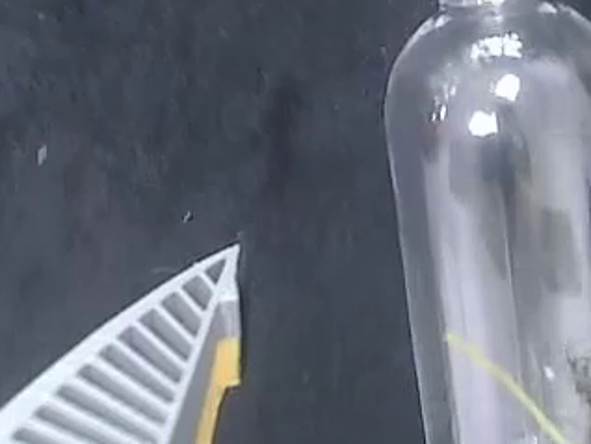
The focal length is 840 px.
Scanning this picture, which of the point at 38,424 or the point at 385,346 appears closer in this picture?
the point at 38,424

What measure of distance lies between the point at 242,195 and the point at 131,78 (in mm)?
34

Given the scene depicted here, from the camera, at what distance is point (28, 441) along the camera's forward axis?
94 mm

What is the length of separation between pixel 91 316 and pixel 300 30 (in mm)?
78

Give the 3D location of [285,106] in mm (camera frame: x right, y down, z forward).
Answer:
(-2, -24, 173)

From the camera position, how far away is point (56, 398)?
0.099 m

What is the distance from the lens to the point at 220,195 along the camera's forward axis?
18.0 centimetres

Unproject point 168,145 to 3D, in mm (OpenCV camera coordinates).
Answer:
(-27, -16, 179)

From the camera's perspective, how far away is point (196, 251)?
184mm

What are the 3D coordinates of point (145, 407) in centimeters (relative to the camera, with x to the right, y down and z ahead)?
(-1.7, 2.1, 10.0)

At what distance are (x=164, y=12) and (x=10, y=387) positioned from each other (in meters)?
0.092

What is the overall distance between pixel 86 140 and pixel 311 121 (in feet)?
0.158

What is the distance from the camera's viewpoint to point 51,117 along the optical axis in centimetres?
18.0

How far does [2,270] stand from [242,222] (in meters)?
0.054

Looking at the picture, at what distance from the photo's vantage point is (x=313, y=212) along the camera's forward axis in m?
0.179

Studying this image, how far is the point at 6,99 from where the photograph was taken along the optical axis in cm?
18.0

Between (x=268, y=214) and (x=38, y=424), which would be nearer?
(x=38, y=424)

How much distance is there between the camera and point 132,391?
0.102 m

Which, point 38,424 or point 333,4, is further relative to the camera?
point 333,4

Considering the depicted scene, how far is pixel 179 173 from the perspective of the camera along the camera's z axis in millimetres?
180

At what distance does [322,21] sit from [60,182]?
0.217ft
